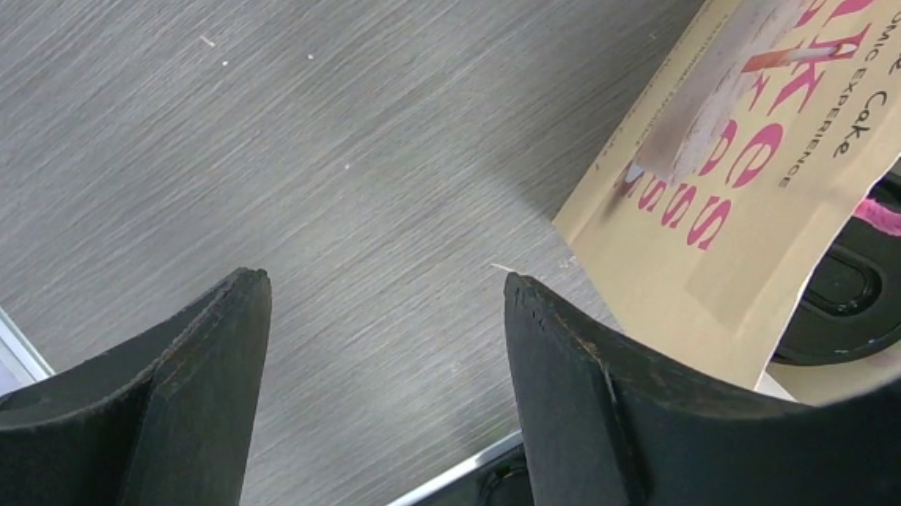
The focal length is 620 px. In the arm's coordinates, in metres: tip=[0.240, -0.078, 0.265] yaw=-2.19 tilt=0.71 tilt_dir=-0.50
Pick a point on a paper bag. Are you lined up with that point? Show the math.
Paper bag: pixel (700, 223)
Spot straight below the gripper: (427, 167)
Error right in the image ~ 0.094 m
Error up in the image ~ 0.006 m (measured in the arm's xy plane; from this camera angle, the point appears below the landing spot)
Image right, in the arm's axes = (cos(yaw), sin(yaw)) = (cos(-2.19), sin(-2.19)) = (-0.580, -0.814)
Image up, in the arm's axes = (-sin(yaw), cos(yaw)) = (0.814, -0.580)
Move = error right * image right + error up * image up = 0.094 * (-0.580, -0.814) + 0.006 * (0.814, -0.580) = (-0.050, -0.080) m
Target = tip + move = (0.240, -0.078) + (-0.050, -0.080) = (0.190, -0.158) m
Length of the move = sqrt((-0.050)**2 + (-0.080)**2) = 0.094 m
Lined up (within 0.02 m)? 0.094 >= 0.02, so no
